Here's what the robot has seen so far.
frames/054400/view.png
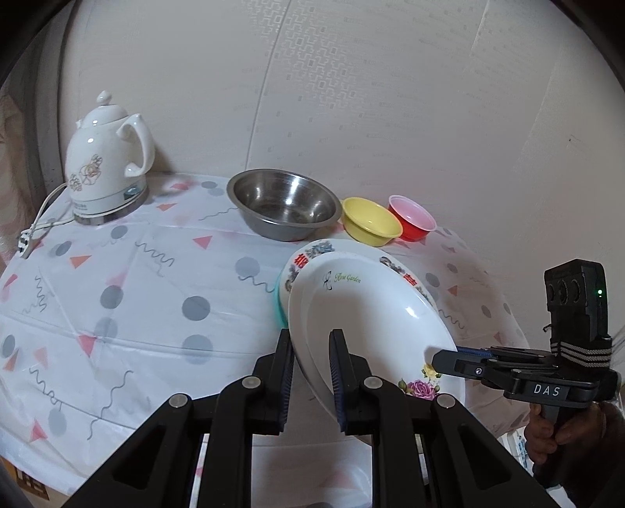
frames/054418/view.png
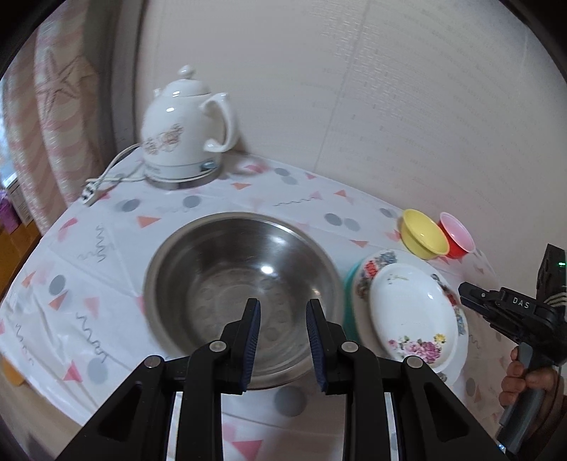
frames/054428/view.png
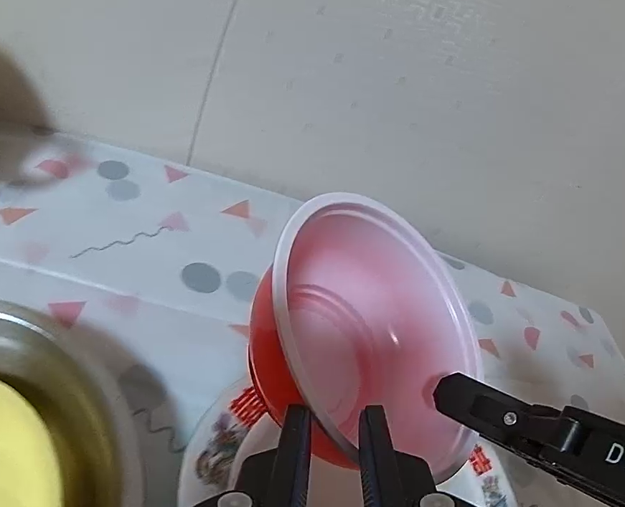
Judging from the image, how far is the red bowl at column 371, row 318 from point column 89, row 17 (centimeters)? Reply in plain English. Around 35.2 centimetres, point to point.
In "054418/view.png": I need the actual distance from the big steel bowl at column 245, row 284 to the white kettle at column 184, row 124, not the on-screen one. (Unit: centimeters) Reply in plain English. Close to 23.8 centimetres.
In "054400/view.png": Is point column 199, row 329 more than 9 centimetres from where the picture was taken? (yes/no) Yes
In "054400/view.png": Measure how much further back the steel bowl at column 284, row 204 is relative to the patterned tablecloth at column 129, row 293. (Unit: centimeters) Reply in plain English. My estimate is 18.9 centimetres.
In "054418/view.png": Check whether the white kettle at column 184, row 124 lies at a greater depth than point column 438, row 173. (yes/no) No
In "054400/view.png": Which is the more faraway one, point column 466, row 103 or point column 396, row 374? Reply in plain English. My answer is point column 466, row 103.
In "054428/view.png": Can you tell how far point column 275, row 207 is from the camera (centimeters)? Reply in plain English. Estimated at 42.1 centimetres.
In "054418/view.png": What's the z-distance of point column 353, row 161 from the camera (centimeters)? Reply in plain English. I'd estimate 42.3 centimetres.
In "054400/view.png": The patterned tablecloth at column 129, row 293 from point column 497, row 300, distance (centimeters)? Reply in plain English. Estimated: 66.0 centimetres.
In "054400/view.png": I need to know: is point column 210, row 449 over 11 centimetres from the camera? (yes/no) No
